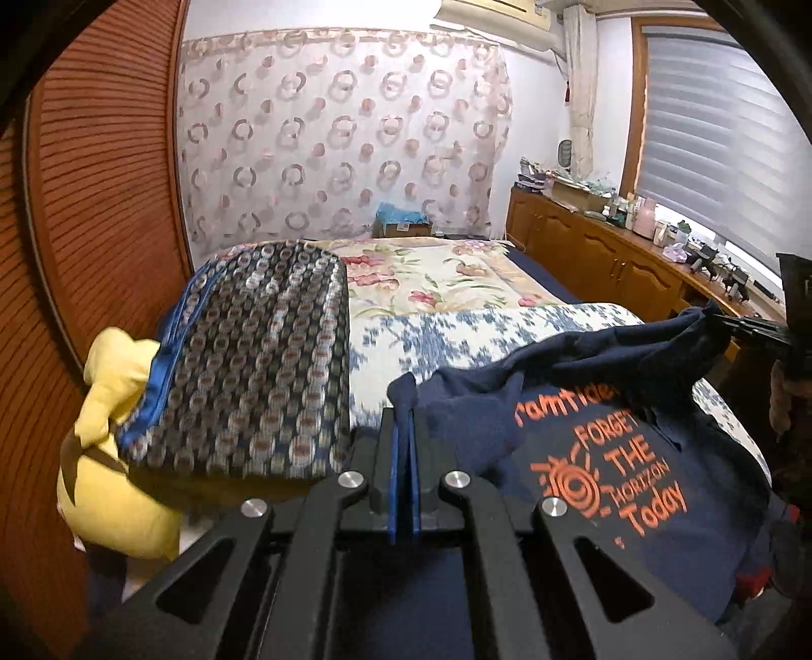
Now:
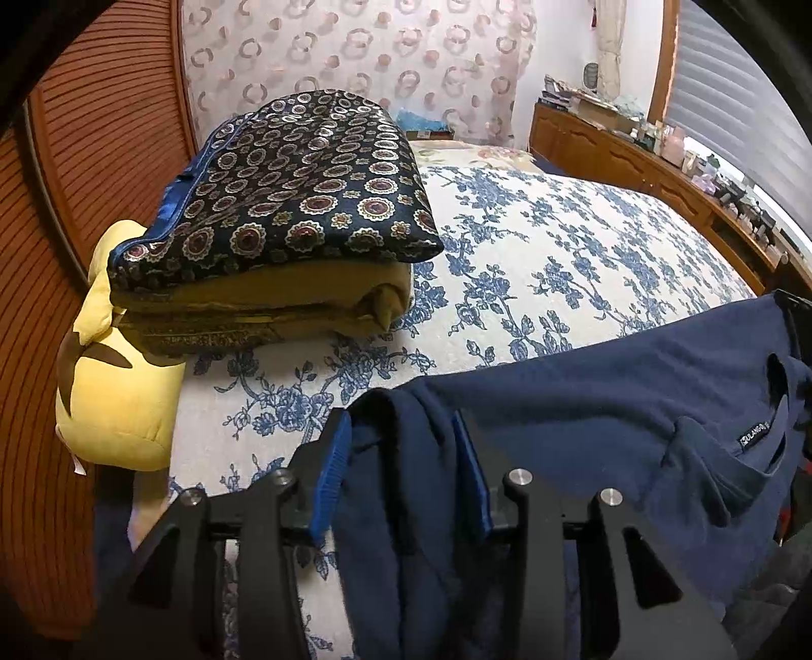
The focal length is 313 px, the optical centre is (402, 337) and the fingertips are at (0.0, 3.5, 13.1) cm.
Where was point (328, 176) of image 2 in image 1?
[271, 403]
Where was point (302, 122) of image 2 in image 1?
[261, 293]
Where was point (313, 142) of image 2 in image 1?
[265, 338]
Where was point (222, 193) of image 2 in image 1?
[196, 385]
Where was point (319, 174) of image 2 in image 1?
[266, 397]
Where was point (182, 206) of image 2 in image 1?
[166, 392]
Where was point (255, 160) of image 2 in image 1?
[220, 347]
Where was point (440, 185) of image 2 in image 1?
[388, 344]
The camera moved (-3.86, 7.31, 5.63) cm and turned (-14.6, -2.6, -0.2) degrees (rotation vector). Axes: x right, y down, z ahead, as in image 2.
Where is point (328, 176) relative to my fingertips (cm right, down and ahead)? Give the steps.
Match in image 1: (271, 403)
Lens distortion: too large to triangulate
Depth by eye ~ 13.6 cm
Right of the camera ~ -3.6 cm
Down from the camera ~ -7.9 cm
From the fingertips = (right, down, depth) - fingertips = (-3.6, -7.9, 13.6) - (0.0, 3.5, 13.1) = (-3.6, -11.4, 0.5) cm
Between the fingers? no
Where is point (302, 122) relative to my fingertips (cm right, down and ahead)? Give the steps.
Match in image 1: (261, 293)
Lens distortion: too large to triangulate
Depth by eye ~ 20.5 cm
Right of the camera ~ -8.4 cm
Down from the camera ~ -17.9 cm
From the fingertips = (right, down, depth) - fingertips = (-8.4, -17.9, 20.5) - (0.0, 3.5, 13.1) = (-8.4, -21.4, 7.4) cm
Between the fingers? no
